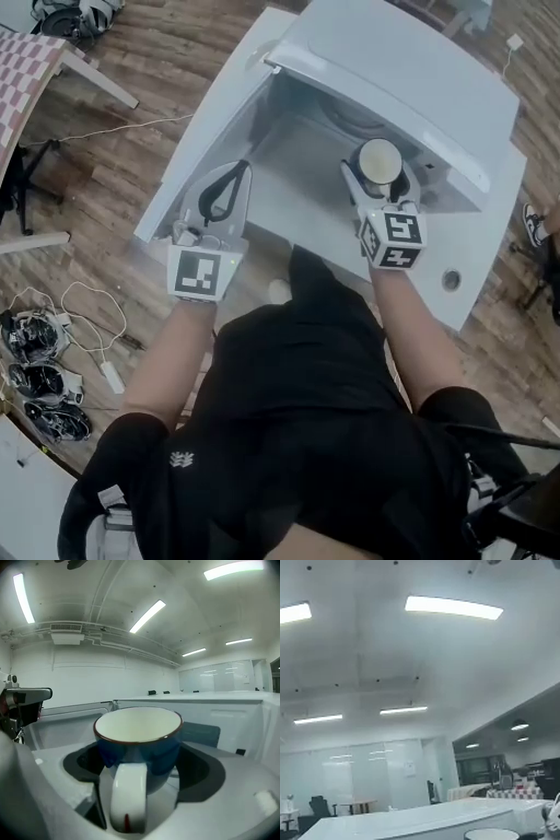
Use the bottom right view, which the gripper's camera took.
Q1. How far is the spot at pixel [407, 779] from the spot at pixel [459, 663] (feet)?
A1. 12.2 feet

Q2. The spot at pixel [378, 747]: less than 30 feet from camera? Reply YES or NO.
A2. YES

Q3. The spot at pixel [459, 663]: how much farther than the spot at pixel [353, 644] (feet)?
A3. 4.9 feet

Q4. How far away does the spot at pixel [328, 608] sit from the point where this was shot (feet)?
A4. 9.5 feet

